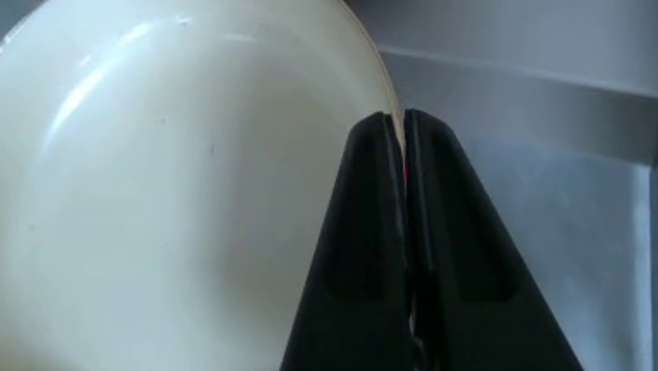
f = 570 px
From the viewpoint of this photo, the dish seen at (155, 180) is nineteen centimetres away.
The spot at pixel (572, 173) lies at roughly ninety-one centimetres from the camera.
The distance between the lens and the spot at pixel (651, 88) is fifty centimetres.
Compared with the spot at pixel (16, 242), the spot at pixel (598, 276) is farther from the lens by sixty-eight centimetres.
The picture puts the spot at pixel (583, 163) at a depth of ninety-one centimetres.
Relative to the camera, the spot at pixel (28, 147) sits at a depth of nineteen centimetres.
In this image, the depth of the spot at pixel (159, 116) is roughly nineteen centimetres.
